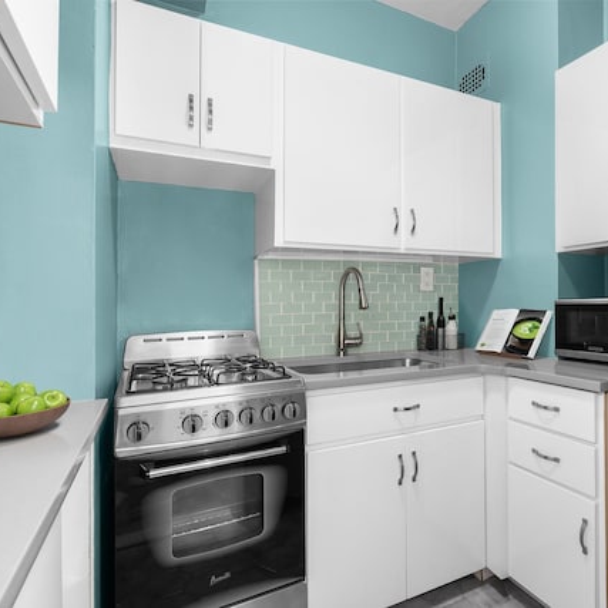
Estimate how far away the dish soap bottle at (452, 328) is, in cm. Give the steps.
Endpoints: (451, 312), (451, 349)
Real span ≈ 22.1 cm
Span in pixels = 349 − 312 = 37 px
Focal length ≈ 440 px
Depth = focal length × real span ÷ span in pixels = 440 × 22.1 ÷ 37 = 262.8 cm
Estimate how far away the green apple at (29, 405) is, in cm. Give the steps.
Endpoints: (15, 410), (46, 403)
Real span ≈ 6.8 cm
Span in pixels = √((46 − 15)² + (410 − 403)²) = 32 px
Depth = focal length × real span ÷ span in pixels = 440 × 6.8 ÷ 32 = 93.5 cm
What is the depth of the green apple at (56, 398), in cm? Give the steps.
Endpoints: (42, 398), (69, 398)
Real span ≈ 6.3 cm
Span in pixels = 69 − 42 = 27 px
Depth = focal length × real span ÷ span in pixels = 440 × 6.3 ÷ 27 = 102.7 cm
